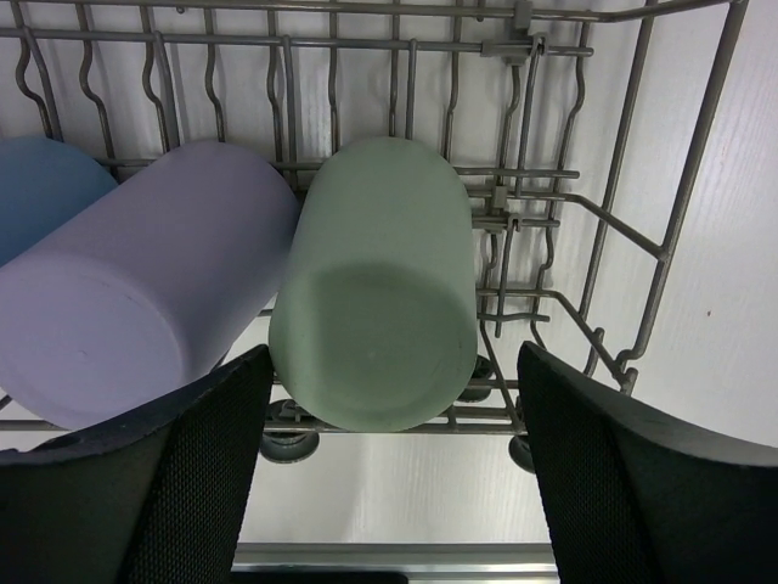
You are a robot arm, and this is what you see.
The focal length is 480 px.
**Question:** If every pixel's x is replaced by the image width minus x, which side of the lavender plastic cup at pixel x=125, y=304 does the pale green cup at pixel x=373, y=343 land on, right or left?
**Answer:** Left.

**Question:** From the camera's view, would pushing the pale green cup at pixel x=373, y=343 on its right side make it slide toward the lavender plastic cup at pixel x=125, y=304?
**Answer:** Yes.

